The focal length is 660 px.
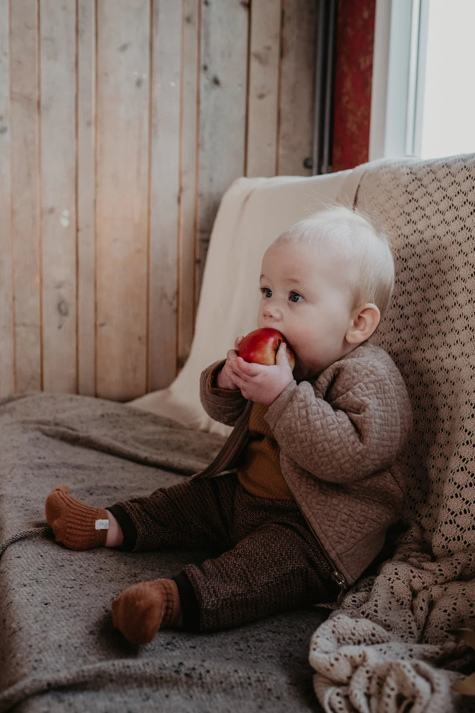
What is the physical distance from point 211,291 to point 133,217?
41cm

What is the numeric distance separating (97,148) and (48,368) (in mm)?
739

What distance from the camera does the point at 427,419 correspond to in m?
1.10

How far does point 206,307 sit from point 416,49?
37.8 inches

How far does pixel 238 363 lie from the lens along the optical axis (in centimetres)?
97

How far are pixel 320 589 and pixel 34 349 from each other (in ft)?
4.94

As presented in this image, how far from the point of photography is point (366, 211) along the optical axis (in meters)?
1.34

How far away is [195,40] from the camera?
7.13 ft

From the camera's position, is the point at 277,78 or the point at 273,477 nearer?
the point at 273,477

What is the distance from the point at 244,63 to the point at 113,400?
4.06 ft

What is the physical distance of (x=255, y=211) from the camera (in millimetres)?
1865

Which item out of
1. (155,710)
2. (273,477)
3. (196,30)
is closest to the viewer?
(155,710)

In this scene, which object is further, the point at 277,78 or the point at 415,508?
the point at 277,78

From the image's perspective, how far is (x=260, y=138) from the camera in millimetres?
2293

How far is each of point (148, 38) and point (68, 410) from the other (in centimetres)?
123

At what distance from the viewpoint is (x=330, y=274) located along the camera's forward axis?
3.32 feet

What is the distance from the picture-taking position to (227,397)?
44.5 inches

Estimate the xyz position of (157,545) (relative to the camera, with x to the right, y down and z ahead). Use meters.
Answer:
(-0.13, 0.31, 1.06)

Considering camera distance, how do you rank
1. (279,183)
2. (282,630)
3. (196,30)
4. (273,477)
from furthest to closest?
1. (196,30)
2. (279,183)
3. (273,477)
4. (282,630)

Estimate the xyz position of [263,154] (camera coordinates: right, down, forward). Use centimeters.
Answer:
(9, -71, 230)

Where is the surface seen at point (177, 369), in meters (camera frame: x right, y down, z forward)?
(-0.21, 0.05, 2.34)

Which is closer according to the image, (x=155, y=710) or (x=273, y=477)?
(x=155, y=710)

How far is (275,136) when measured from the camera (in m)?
2.30
